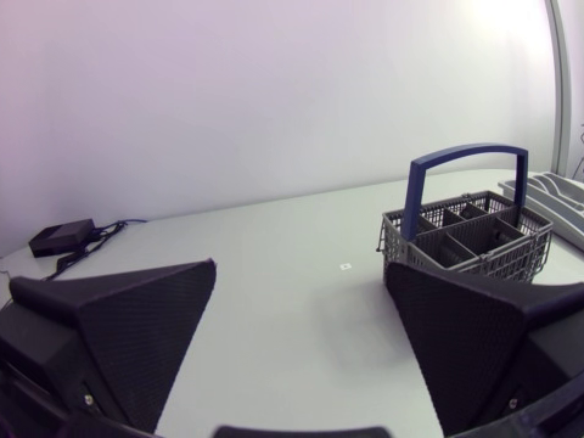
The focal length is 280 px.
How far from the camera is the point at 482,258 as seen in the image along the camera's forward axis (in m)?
0.24

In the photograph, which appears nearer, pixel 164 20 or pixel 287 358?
pixel 287 358

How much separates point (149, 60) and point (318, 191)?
0.63m

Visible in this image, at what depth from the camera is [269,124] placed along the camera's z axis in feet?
2.37

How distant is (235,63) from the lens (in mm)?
638

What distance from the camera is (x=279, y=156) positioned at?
761 millimetres

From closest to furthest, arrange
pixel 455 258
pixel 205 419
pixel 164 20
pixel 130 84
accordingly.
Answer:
pixel 205 419 < pixel 455 258 < pixel 164 20 < pixel 130 84

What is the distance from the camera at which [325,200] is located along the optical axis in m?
0.75

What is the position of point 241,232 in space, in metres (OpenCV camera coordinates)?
(-0.117, 0.033, 0.630)

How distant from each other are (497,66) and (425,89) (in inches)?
15.62

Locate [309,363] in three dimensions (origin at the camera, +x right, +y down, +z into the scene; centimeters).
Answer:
(2.0, 17.2, 29.6)

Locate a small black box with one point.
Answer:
[61,235]

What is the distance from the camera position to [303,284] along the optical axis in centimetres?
43.9

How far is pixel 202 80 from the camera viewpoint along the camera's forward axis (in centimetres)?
64.3

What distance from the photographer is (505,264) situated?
25.0cm

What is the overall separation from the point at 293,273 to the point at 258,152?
1.331 ft

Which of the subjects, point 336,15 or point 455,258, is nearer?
point 455,258

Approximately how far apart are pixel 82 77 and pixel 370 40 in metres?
0.87
